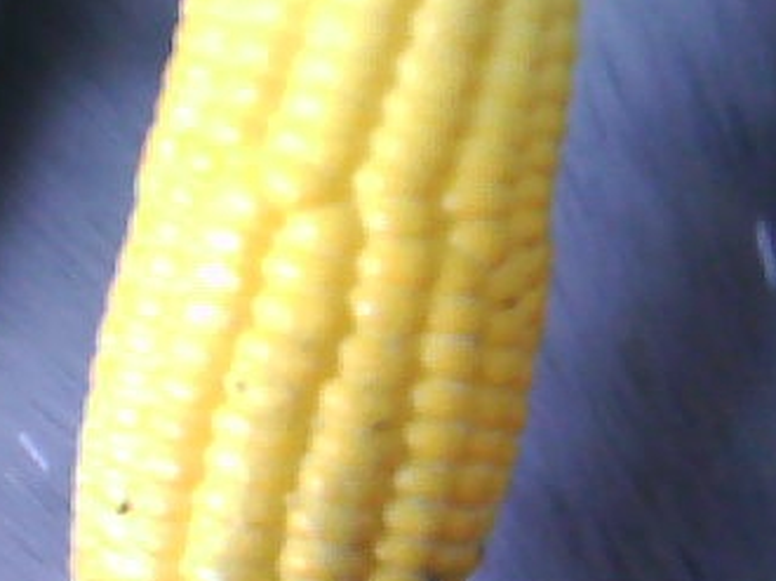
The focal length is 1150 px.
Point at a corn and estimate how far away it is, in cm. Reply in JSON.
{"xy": [328, 309], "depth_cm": 9.6}
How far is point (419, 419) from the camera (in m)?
0.10
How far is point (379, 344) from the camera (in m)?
0.10
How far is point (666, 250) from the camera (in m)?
0.18
